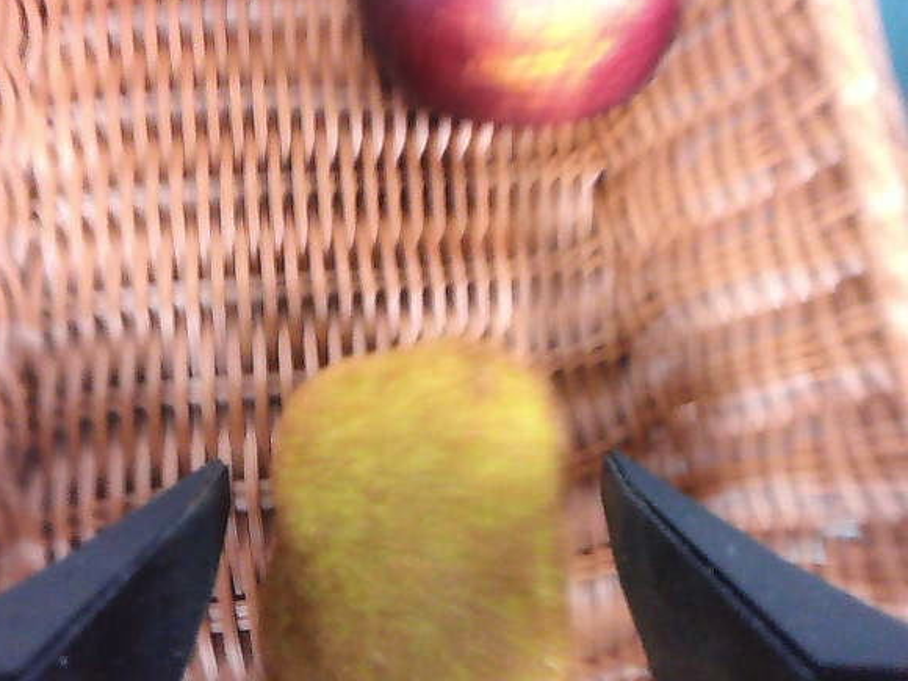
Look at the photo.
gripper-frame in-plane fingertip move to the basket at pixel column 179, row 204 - left: 55mm and up: 36mm
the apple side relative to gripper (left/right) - right
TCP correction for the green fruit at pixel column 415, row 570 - left: 1mm and down: 3mm
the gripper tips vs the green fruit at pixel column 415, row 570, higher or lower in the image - higher
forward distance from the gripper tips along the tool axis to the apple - 32mm
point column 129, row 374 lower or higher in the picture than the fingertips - higher
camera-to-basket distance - 161mm
